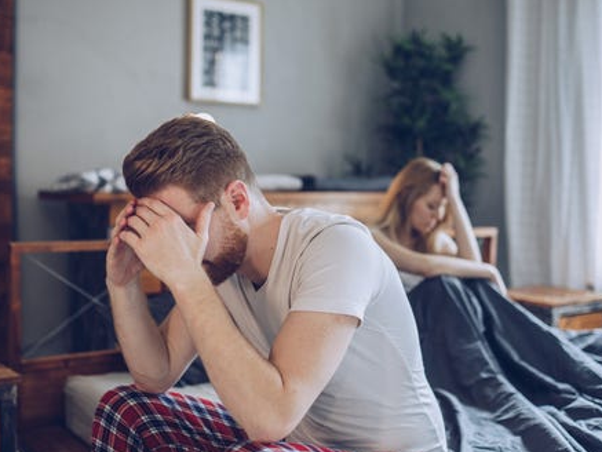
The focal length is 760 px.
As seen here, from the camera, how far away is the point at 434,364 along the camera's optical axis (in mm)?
2329

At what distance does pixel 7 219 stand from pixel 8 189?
123 millimetres

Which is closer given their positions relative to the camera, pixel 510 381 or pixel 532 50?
pixel 510 381

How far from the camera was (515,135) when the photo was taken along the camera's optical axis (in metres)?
3.90

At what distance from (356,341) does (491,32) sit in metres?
3.24

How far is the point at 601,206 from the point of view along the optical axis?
11.7 ft

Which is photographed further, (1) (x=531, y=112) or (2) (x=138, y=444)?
(1) (x=531, y=112)

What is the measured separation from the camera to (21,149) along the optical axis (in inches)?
127

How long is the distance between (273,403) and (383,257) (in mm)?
340

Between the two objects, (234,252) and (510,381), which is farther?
(510,381)

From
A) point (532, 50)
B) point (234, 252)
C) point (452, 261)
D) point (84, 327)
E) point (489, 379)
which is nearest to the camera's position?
point (234, 252)

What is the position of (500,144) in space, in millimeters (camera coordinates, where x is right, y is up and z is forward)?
(1085, 445, 4127)

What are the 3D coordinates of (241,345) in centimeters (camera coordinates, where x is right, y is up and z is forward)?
(-9, -18, 117)

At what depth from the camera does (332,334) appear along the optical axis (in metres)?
1.16

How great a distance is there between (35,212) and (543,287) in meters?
2.40

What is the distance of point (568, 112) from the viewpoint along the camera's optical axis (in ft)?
12.2

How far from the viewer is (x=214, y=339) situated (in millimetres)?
1177

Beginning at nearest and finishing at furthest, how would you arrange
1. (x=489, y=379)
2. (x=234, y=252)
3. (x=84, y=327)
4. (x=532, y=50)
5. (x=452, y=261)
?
(x=234, y=252)
(x=489, y=379)
(x=452, y=261)
(x=84, y=327)
(x=532, y=50)

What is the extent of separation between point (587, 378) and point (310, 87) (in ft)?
8.08

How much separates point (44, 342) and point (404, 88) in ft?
7.42

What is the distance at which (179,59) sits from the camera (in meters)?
3.67

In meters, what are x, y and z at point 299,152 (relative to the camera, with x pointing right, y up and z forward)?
(-0.01, 0.40, 4.12)

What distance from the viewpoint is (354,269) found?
3.96ft
